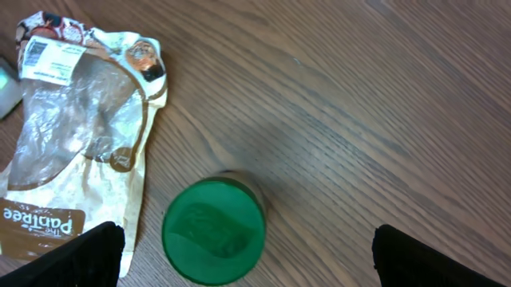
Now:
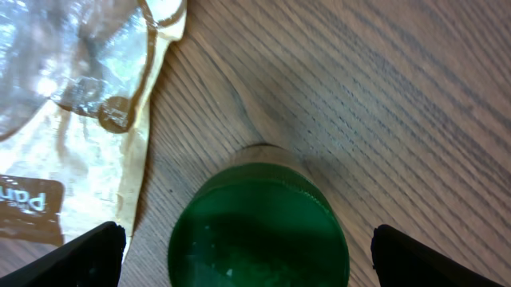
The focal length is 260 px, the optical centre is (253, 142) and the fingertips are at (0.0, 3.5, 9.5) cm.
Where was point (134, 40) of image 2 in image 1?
[133, 109]
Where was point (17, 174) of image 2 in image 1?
[54, 206]
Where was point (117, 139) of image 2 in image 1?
[123, 176]
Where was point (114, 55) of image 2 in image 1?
[120, 120]
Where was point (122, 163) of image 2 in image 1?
[127, 193]
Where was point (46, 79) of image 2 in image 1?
[76, 140]
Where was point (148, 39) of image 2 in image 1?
[143, 108]
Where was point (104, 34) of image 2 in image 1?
[114, 108]
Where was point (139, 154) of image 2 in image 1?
[138, 186]
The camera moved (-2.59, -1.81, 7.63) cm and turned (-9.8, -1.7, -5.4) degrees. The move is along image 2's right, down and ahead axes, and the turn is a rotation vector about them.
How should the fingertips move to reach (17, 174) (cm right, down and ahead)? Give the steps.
Same point in image 1: (54, 206)
Lens distortion: small
Corrected for the turn = (54, 206) rotated by (9.8, 1.7, 5.4) degrees = (67, 142)
Shift in x = 67 - 17 = 50 px
Pixels from centre = 67 - 253 = -186 px
Depth = (focal length * move right - pixels from centre * move ahead) / shift = (260 * (-2.59) - (-186) * 7.63) / 50 = (-673.4 - (-1419.18)) / 50 = 745.78 / 50 = 14.9 cm
Right of the camera: about -13.7 cm
Down from the camera: about 1.8 cm
Offset = (right, down, depth) - fingertips = (-13.7, 1.8, 14.9) - (0.0, 3.5, 9.5) = (-13.7, -1.7, 5.4) cm
Between the fingers? no
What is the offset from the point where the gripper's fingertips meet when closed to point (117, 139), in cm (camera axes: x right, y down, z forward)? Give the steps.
Same point in image 1: (123, 176)
Lens distortion: small, but the parallax is too slight for a reliable depth
Depth by eye: about 16.3 cm
Right of the camera = (x - centre x) * depth / focal length = (117 - 253) * 16.3 / 260 = -8.5 cm
Down from the camera = (y - centre y) * depth / focal length = (139 - 142) * 16.3 / 260 = -0.2 cm
Offset = (right, down, depth) - fingertips = (-8.5, -0.2, 16.3) - (0.0, 3.5, 9.5) = (-8.5, -3.7, 6.8) cm
Between the fingers? no
